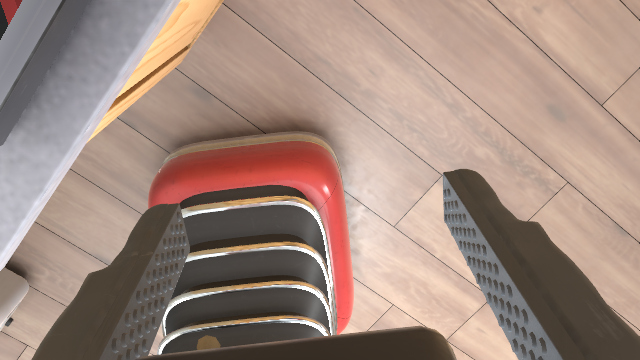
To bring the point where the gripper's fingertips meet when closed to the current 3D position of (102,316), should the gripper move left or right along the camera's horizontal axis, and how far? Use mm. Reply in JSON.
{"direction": "left", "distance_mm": 43}

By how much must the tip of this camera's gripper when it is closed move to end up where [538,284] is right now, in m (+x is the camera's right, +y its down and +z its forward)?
(0.045, 0.011, -0.064)

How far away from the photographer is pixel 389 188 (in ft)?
4.651

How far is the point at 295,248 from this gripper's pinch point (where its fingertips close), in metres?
0.933

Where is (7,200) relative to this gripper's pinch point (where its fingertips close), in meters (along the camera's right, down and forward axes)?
(-0.241, 0.006, 0.249)

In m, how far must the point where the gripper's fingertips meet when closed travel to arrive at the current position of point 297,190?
0.982

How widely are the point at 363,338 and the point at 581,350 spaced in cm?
5.7

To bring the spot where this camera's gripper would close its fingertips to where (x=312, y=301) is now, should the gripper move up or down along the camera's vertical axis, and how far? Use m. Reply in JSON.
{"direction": "down", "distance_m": 0.228}

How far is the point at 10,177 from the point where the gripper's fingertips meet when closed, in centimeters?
33.7

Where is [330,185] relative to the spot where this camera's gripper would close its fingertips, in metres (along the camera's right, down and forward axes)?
(0.025, 0.002, 1.006)

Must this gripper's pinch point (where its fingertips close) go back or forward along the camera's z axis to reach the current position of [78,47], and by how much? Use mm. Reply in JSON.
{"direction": "forward", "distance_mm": 206}

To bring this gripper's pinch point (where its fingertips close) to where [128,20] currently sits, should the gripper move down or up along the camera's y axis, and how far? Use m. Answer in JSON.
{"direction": "up", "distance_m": 0.119}

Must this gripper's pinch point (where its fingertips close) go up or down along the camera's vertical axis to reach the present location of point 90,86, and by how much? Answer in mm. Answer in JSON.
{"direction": "up", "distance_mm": 77}

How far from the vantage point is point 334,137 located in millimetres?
1359

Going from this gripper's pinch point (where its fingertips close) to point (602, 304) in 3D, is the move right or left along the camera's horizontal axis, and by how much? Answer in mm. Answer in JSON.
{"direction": "right", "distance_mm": 54}

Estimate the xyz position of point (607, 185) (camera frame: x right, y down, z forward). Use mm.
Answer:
(766, 15, 1429)

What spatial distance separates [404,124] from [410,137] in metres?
0.039

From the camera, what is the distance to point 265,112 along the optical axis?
133.0cm

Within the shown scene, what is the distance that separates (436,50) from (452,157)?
11.04 inches

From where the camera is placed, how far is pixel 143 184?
139.6 centimetres
